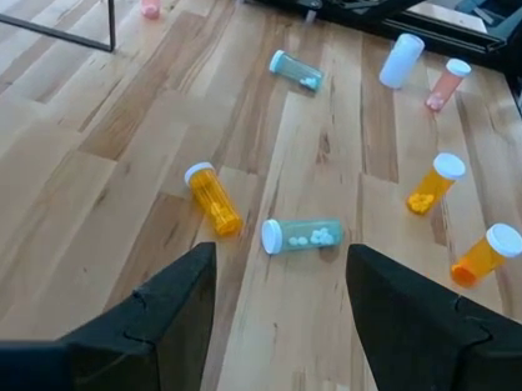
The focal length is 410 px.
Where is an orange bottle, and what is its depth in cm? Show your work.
Location: (201, 179)
Opposite edges: (194, 165), (232, 234)
Size in pixels = sqrt((232 - 194)**2 + (234 - 165)**2) = 79 px
Physical size ~ 6.6 cm
Distance = focal length * physical size / size in pixels = 410 * 6.6 / 79 = 34.3 cm
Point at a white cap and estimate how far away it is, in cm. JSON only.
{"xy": [506, 241], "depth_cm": 30.6}
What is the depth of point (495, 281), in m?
0.359
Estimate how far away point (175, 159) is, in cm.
37.9
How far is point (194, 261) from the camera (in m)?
0.092
